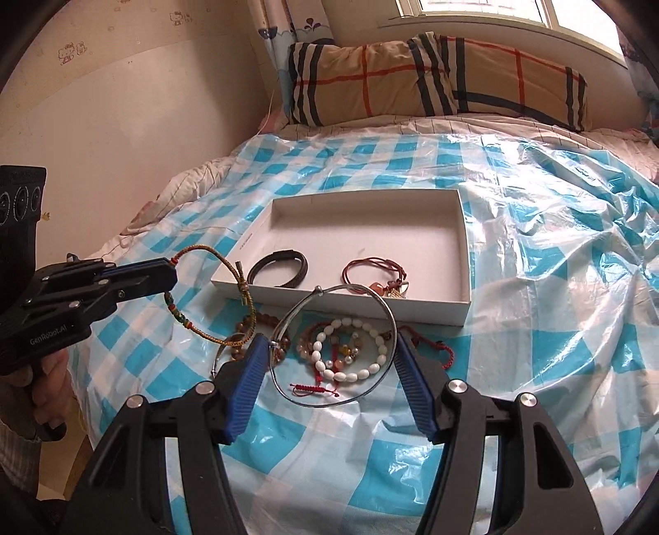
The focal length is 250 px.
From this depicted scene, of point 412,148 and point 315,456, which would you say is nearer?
point 315,456

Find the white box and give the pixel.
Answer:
[463, 268]

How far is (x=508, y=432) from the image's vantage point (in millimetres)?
56

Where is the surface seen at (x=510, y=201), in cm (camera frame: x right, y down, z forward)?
(26.1, -10.9, 29.0)

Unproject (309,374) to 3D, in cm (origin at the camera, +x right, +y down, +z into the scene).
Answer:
(-1.9, 8.7, 21.2)

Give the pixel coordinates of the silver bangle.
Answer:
[334, 346]

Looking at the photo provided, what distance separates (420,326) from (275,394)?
14.4cm

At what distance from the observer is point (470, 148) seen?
0.481m

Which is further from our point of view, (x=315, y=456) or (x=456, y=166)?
(x=456, y=166)

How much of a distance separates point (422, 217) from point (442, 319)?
0.167 metres

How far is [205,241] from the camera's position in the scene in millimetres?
417

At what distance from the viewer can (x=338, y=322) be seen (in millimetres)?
237

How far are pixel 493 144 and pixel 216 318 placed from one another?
2.275ft

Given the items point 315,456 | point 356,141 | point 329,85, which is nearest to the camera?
point 315,456

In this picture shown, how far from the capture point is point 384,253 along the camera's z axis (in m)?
0.296

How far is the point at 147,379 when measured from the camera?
0.669 feet

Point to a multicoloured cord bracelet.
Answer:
(206, 296)

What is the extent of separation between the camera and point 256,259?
1.175 ft

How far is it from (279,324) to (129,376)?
0.223m

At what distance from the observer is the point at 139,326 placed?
0.981ft
